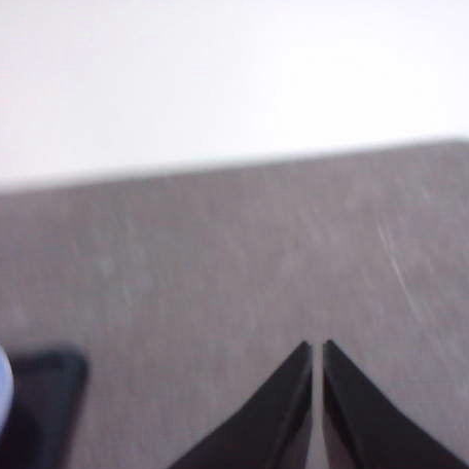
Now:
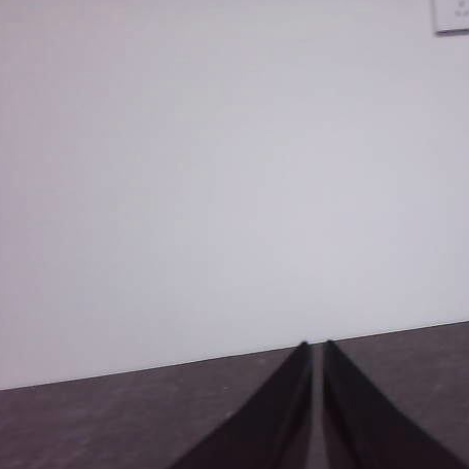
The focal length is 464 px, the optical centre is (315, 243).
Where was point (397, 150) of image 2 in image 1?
out of view
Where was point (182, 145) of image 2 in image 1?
out of view
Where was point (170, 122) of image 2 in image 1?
out of view
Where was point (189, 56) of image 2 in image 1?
out of view
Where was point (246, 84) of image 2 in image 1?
out of view
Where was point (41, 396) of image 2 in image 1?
out of view
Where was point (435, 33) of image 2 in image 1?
out of view
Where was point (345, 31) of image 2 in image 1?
out of view
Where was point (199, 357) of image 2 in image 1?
[94, 176]
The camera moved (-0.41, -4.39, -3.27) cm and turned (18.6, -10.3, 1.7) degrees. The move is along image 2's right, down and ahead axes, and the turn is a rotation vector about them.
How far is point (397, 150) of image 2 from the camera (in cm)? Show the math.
In image 1: out of view, so can't triangulate
Depth ≈ 72.9 cm
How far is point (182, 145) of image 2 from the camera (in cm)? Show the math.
In image 1: out of view, so can't triangulate
Depth ≈ 70.5 cm
